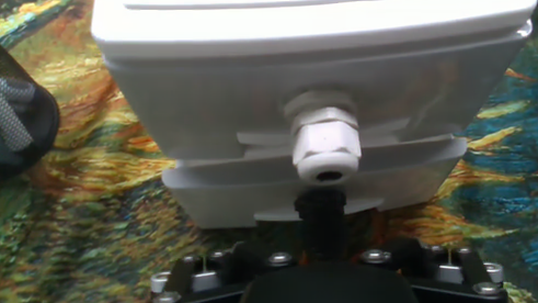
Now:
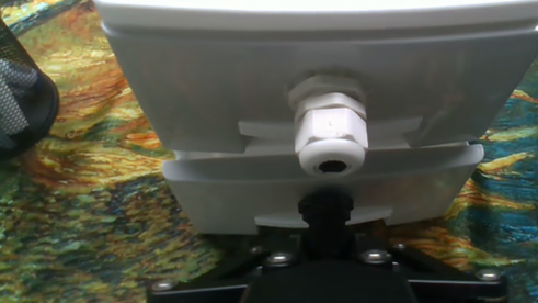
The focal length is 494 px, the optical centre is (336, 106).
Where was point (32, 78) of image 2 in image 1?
[30, 92]
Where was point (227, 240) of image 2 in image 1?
[236, 233]
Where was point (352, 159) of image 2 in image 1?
[347, 169]
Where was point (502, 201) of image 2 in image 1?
[494, 175]
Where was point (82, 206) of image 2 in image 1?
[93, 215]
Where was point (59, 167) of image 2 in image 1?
[64, 175]
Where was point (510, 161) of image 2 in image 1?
[499, 137]
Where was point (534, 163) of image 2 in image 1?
[522, 136]
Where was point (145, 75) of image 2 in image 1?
[147, 102]
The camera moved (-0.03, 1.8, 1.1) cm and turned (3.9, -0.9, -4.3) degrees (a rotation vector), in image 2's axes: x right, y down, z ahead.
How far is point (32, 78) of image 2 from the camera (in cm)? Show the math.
Match in image 1: (30, 92)
Lens distortion: small
Corrected for the turn = (30, 92) rotated by (-3.9, 0.9, 4.3) degrees = (42, 103)
Parallax in y = 103 - 78 = 25 px
Pixels from centre = 103 - 106 = -3 px
Depth = (focal length * move down - pixels from centre * move ahead) / parallax = (494 * 1.8 - (-3) * 1.1) / 25 = (889.2 - (-3.3)) / 25 = 892.5 / 25 = 35.7 cm
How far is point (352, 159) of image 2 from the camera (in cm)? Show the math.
Match in image 1: (347, 169)
Lens distortion: small
Corrected for the turn = (347, 169) rotated by (-3.9, 0.9, 4.3) degrees = (349, 204)
Parallax in y = 204 - 159 = 45 px
Pixels from centre = 204 - 106 = 98 px
Depth = (focal length * move down - pixels from centre * move ahead) / parallax = (494 * 1.8 - 98 * 1.1) / 45 = (889.2 - 107.8) / 45 = 781.4 / 45 = 17.4 cm
